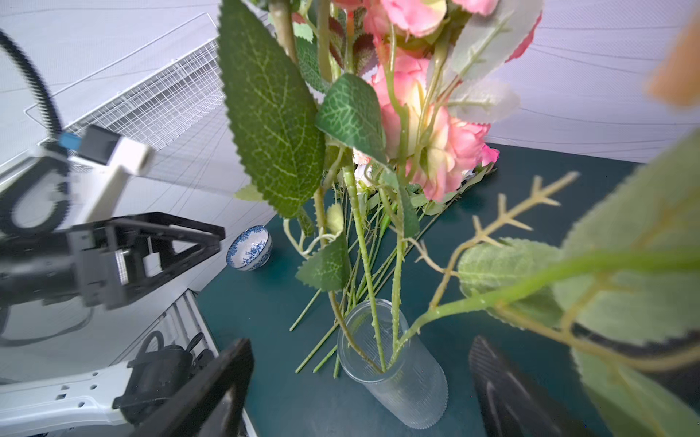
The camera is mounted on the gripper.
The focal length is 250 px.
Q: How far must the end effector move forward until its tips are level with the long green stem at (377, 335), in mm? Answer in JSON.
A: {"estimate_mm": 90}
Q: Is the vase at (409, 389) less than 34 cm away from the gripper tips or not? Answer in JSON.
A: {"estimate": true}
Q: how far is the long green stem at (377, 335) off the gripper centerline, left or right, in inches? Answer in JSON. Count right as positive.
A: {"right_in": 0.7}
